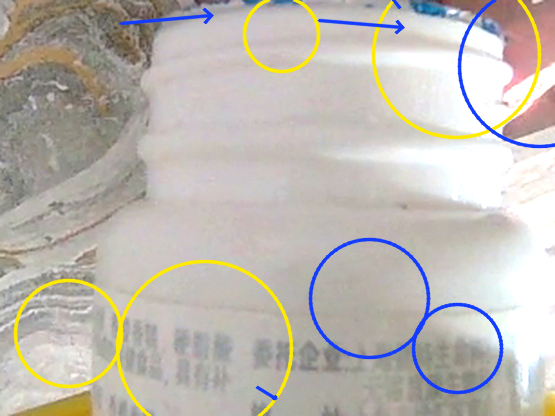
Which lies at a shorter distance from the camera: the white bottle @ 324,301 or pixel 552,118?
white bottle @ 324,301
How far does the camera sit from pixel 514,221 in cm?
6.7
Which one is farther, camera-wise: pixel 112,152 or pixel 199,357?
pixel 112,152
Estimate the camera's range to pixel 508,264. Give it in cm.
6.3
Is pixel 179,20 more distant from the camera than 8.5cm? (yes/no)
no
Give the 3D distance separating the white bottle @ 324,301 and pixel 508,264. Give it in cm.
1.8
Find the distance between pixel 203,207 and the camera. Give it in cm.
6.3
